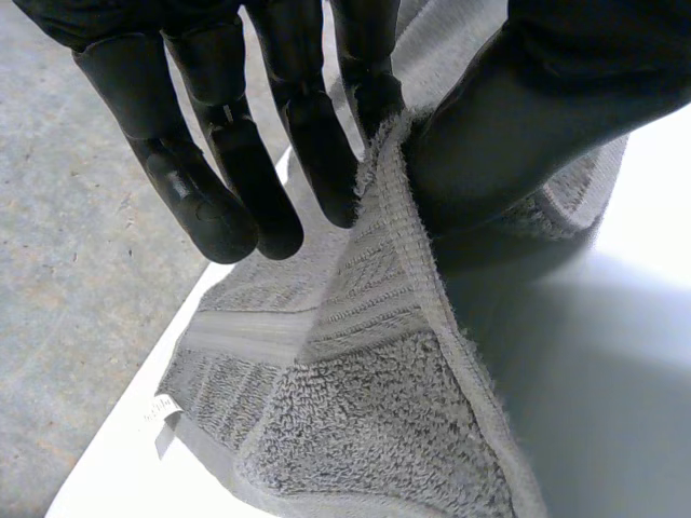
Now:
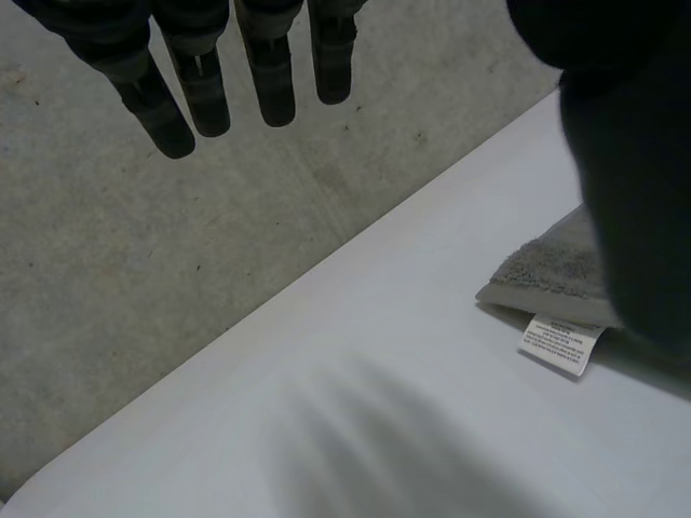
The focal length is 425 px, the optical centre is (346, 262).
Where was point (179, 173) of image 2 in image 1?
[68, 165]
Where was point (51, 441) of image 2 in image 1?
[58, 463]
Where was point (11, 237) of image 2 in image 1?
out of view
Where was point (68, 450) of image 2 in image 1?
[78, 463]
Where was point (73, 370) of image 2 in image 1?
[49, 392]
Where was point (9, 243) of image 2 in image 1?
out of view
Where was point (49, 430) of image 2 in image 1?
[51, 453]
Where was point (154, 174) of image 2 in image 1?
[42, 175]
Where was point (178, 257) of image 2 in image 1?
[105, 249]
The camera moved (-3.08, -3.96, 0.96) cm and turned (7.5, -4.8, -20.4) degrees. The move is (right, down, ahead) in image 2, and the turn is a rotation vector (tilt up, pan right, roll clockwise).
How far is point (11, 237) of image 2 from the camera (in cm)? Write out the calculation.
In image 1: out of view, so can't triangulate
Estimated depth: about 51.5 cm
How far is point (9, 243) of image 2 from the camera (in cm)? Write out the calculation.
In image 1: out of view, so can't triangulate
Estimated depth: about 51.4 cm
